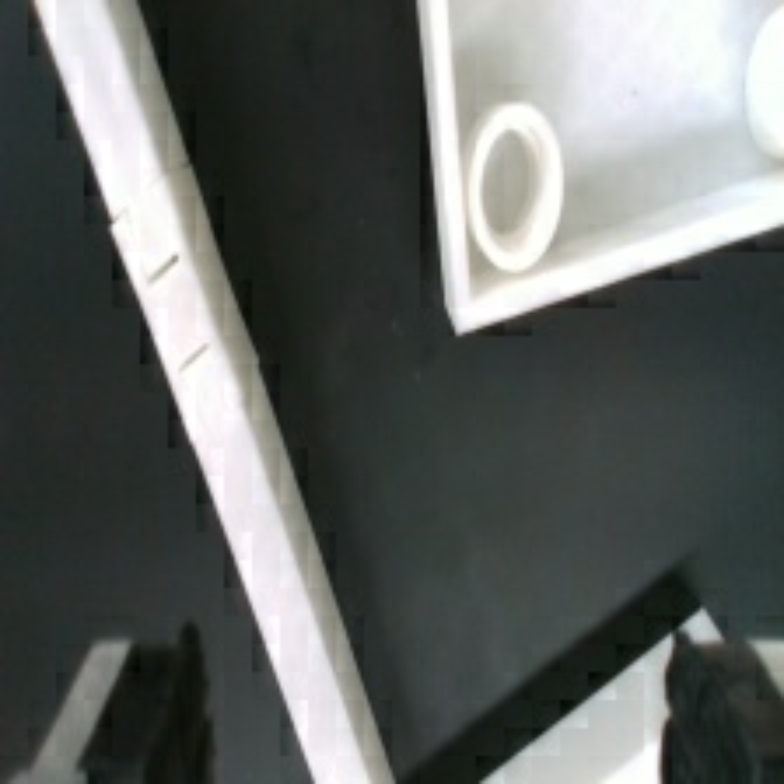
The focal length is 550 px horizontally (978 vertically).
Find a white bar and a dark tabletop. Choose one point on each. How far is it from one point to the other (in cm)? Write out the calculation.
White bar: pixel (211, 386), depth ≈ 19.9 cm
Dark tabletop: pixel (491, 526), depth ≈ 24.4 cm
Difference in the image plane ≈ 11.4 cm
Depth difference = 24.4 - 19.9 = 4.5 cm
Distance = sqrt(difference in the image plane^2 + depth difference^2) = sqrt(11.4^2 + 4.5^2) = 12.3 cm
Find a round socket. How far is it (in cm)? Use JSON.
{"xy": [519, 183], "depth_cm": 21.5}
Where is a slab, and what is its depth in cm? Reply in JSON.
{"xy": [631, 141], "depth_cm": 21.6}
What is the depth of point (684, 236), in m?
0.195
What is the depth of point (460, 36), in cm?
20.8
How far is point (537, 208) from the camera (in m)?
0.200
